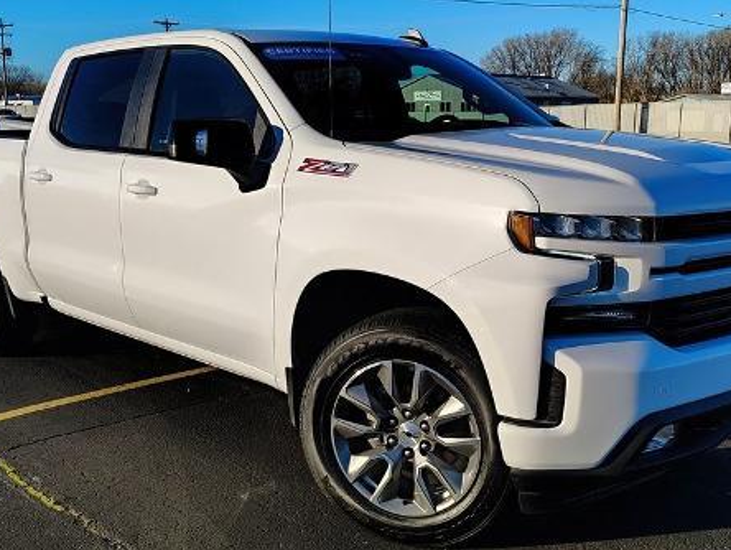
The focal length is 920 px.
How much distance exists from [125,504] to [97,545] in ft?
1.21

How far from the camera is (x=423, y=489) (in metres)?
3.31

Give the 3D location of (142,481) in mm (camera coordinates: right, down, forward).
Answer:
(-963, 892, 3975)

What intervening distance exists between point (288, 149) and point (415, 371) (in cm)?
108

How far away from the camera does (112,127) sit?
187 inches

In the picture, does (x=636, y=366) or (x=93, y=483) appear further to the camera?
(x=93, y=483)

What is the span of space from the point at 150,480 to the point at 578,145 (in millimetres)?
2282

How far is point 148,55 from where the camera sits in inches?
183

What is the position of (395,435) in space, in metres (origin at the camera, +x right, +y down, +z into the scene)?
(0.11, 0.59, 3.39)

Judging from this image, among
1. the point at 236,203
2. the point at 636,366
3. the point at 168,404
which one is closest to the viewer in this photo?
the point at 636,366

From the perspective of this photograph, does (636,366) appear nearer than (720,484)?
Yes

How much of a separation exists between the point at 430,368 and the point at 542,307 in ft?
1.73

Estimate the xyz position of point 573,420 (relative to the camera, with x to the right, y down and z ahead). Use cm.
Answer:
(65, 46, 287)

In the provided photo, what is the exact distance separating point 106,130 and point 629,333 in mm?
3029

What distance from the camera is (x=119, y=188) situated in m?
4.48

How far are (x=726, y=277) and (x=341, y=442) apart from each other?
1.51 meters

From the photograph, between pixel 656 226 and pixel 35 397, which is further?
pixel 35 397

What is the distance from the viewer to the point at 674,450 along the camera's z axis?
10.1ft

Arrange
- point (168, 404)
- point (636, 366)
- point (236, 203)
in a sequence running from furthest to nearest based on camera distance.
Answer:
point (168, 404) → point (236, 203) → point (636, 366)

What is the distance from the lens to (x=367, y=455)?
3.44m

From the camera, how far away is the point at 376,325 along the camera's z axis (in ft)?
11.1

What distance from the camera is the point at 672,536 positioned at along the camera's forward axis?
347cm

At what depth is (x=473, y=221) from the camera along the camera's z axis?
3.01 meters
